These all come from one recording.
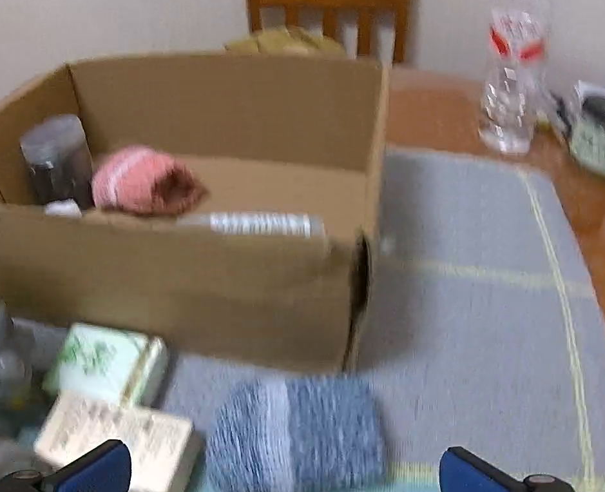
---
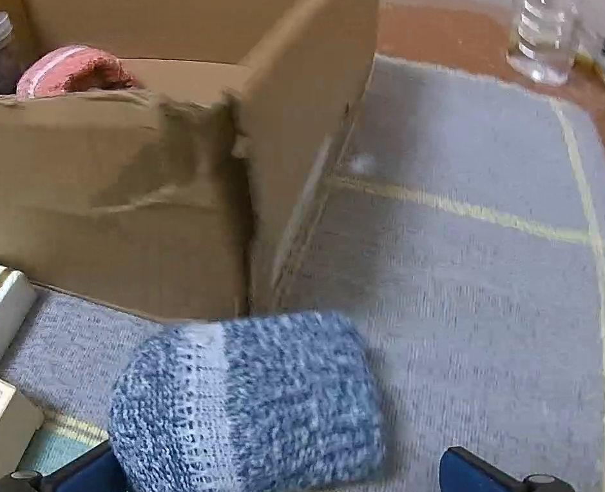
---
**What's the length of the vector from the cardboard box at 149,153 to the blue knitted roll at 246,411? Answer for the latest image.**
7 centimeters

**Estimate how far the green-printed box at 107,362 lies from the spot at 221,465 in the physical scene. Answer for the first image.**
9 centimeters

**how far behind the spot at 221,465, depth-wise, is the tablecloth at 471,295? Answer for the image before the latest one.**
11 centimeters

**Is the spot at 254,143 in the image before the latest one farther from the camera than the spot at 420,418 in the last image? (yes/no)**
yes

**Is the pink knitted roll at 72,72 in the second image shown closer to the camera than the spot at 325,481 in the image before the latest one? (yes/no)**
no

